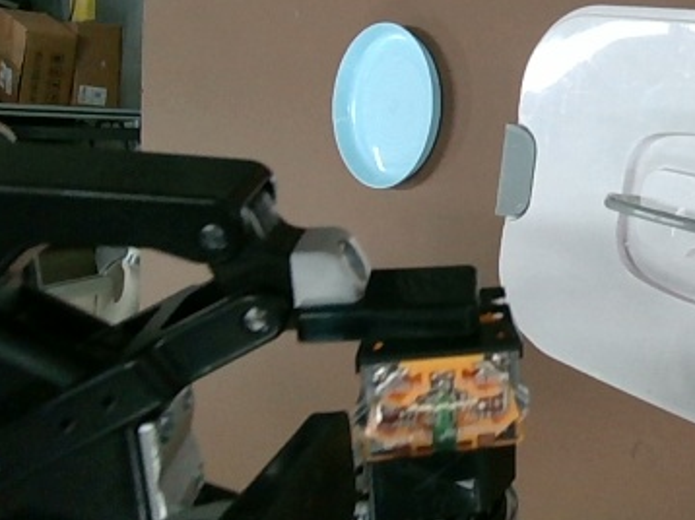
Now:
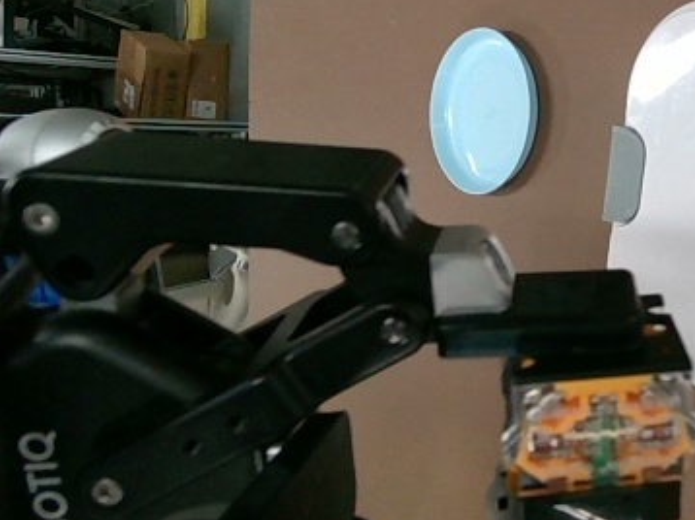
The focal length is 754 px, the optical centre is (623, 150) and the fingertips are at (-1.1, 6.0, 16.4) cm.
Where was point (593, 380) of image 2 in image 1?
[433, 360]
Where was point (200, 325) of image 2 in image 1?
[77, 317]
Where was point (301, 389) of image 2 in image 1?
[171, 371]
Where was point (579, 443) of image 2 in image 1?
[420, 414]
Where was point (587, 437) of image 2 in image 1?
[427, 409]
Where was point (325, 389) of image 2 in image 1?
[192, 371]
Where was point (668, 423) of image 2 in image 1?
[499, 396]
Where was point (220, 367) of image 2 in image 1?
[95, 354]
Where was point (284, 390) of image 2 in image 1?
[154, 373]
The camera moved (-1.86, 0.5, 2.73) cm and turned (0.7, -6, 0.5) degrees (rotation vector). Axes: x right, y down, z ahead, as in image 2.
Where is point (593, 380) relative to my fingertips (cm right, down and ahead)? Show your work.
In image 1: (433, 360)
Lens distortion: small
Corrected for the turn = (433, 360) rotated by (-0.7, 6, -0.5) degrees = (516, 367)
Shift in x = 516 - 593 = -77 px
Pixels from centre = 516 - 623 = -107 px
Depth = (focal length * move right - pixels from centre * move ahead) / shift = (754 * (-1.86) - (-107) * 2.73) / (-77) = (-1402.44 - (-292.11)) / (-77) = -1110.33 / (-77) = 14.4 cm
Right of the camera = (x - centre x) * depth / focal length = (593 - 623) * 14.4 / 754 = -0.6 cm
Down from the camera = (y - centre y) * depth / focal length = (380 - 150) * 14.4 / 754 = 4.4 cm
Offset = (right, down, depth) - fingertips = (-0.6, 4.4, 14.4) - (-1.1, 6.0, 16.4) = (0.5, -1.6, -2.0) cm
If I closed now, would that point be between the fingertips? maybe
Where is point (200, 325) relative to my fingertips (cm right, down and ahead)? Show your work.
In image 1: (77, 317)
Lens distortion: small, but the point shifts too little to triangulate reliably
Depth by eye ~ 16.2 cm
Right of the camera = (x - centre x) * depth / focal length = (200 - 623) * 16.2 / 754 = -9.1 cm
Down from the camera = (y - centre y) * depth / focal length = (325 - 150) * 16.2 / 754 = 3.8 cm
Offset = (right, down, depth) - fingertips = (-9.1, 3.8, 16.2) - (-1.1, 6.0, 16.4) = (-8.0, -2.2, -0.2) cm
If I closed now, would that point be between the fingertips? no
